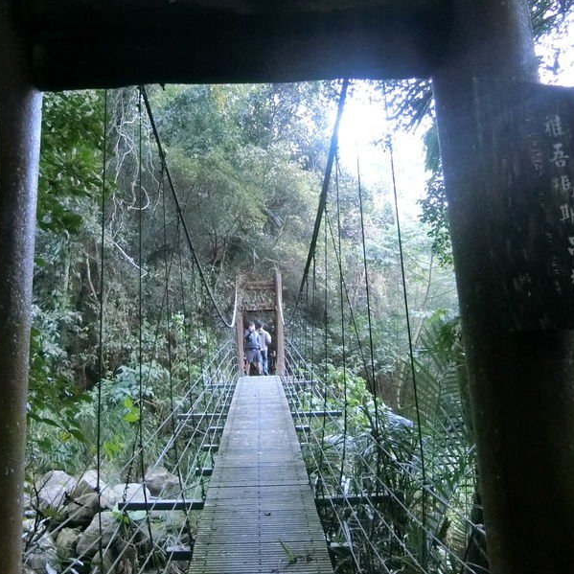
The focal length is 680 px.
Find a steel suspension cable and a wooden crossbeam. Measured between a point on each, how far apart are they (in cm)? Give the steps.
Steel suspension cable: pixel (406, 308), depth ~ 318.9 cm
Wooden crossbeam: pixel (230, 12), depth ~ 243.9 cm
Difference across the image ~ 139.7 cm
Depth difference = 318.9 - 243.9 = 75.0 cm
Straight-line distance = sqrt(difference across the image**2 + depth difference**2) = sqrt(139.7**2 + 75.0**2) = 158.6 cm
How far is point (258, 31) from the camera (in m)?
2.496
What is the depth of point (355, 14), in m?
2.462
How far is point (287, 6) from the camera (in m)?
2.442
